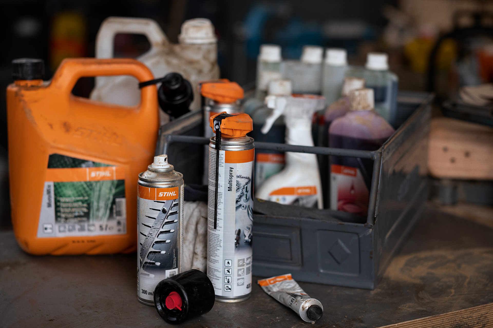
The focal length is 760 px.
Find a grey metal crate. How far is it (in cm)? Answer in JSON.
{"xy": [332, 233], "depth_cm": 118.4}
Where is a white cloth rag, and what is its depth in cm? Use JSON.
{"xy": [195, 236], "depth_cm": 120.0}
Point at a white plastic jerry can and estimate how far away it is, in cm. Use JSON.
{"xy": [158, 56], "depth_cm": 149.2}
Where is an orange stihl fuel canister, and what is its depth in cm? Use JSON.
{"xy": [76, 159], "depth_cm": 124.4}
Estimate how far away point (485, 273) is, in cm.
127.9
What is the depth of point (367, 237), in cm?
116.6
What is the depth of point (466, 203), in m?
1.62
